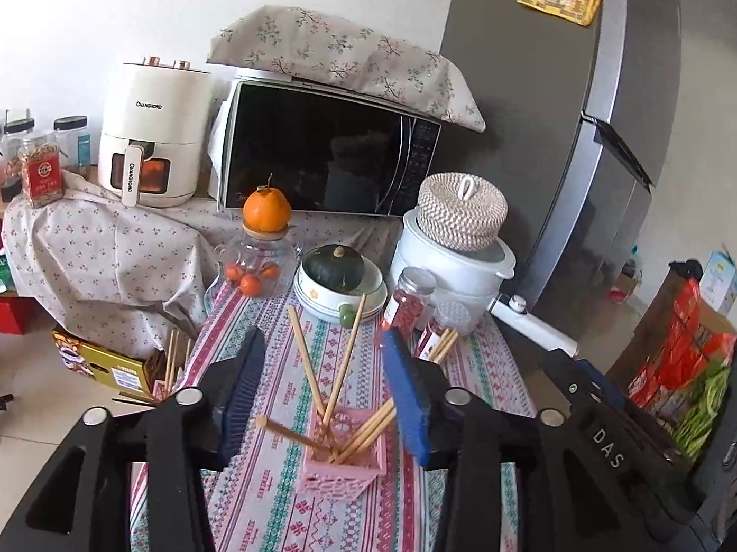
If you subtract the horizontal image position of the green squash from that of the woven lid, measured from the left edge, is the result positive? Yes.
Which direction, right or left, would the green squash need to go to end up on the other side of the woven lid as seen by the camera? Right.
